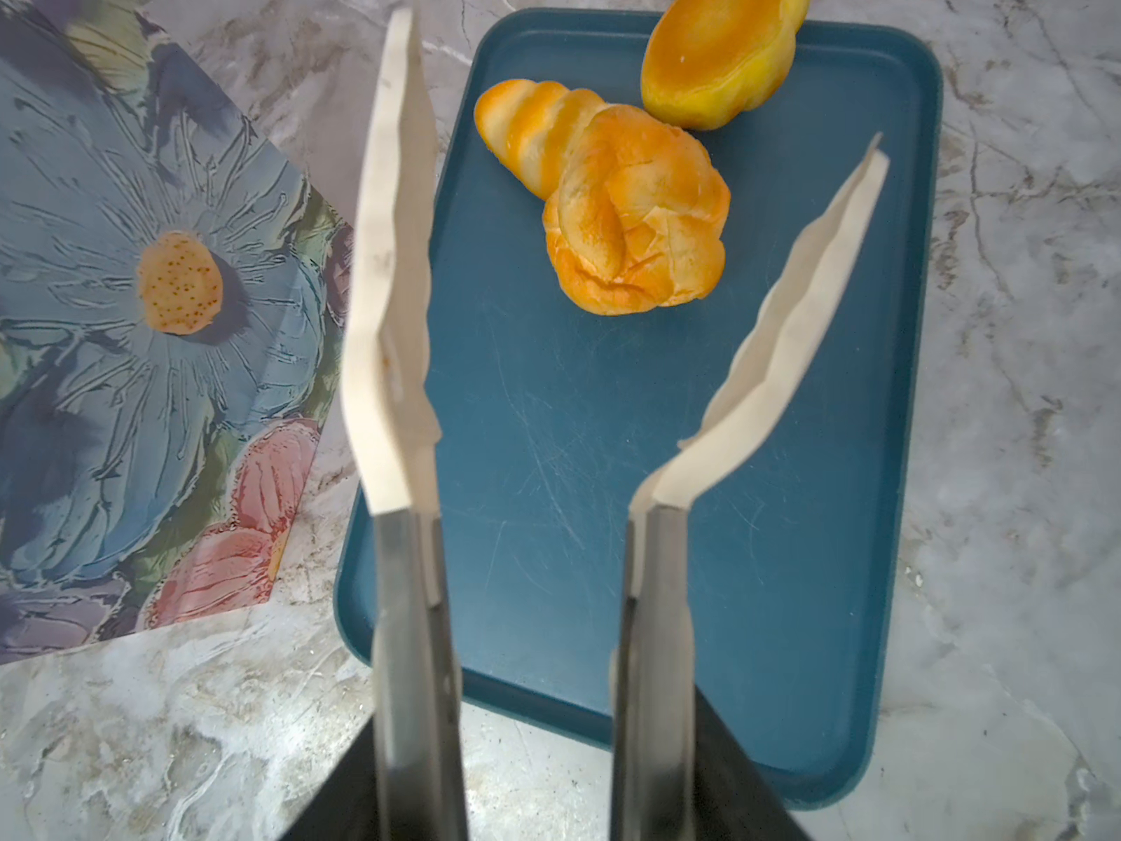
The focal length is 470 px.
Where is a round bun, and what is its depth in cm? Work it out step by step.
Pixel: (719, 58)
Opposite edges: (642, 65), (791, 65)
Apparent size = 791 - 642 = 149 px
True size ≈ 7.3 cm
Distance from the camera = focal length * true size / apparent size = 470 * 7.3 / 149 = 23.0 cm
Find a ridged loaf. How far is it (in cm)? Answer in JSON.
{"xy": [530, 132], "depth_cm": 25.6}
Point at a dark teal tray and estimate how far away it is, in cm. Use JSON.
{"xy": [537, 436], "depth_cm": 25.9}
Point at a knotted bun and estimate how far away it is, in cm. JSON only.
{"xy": [638, 211], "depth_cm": 21.3}
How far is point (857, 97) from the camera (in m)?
0.268
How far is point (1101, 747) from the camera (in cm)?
20.6
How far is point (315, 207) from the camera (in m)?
0.243
